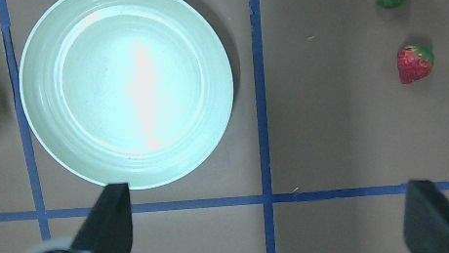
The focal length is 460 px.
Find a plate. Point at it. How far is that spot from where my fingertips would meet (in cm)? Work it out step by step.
Where the fingertips would meet: at (267, 191), depth ≈ 15.9 cm
Plate: at (127, 76), depth ≈ 43.7 cm
Forward = object depth − fingertip depth = 43.7 − 15.9 = 27.8 cm
Right of the fingertips ≈ -11.4 cm
Down from the fingertips ≈ -4.2 cm
Total distance = √(forward² + right² + down²) = √(27.8² + (-11.4)² + (-4.2)²) = 30.3 cm
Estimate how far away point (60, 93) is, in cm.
43.8
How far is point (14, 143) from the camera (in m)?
0.461
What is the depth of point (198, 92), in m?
0.438
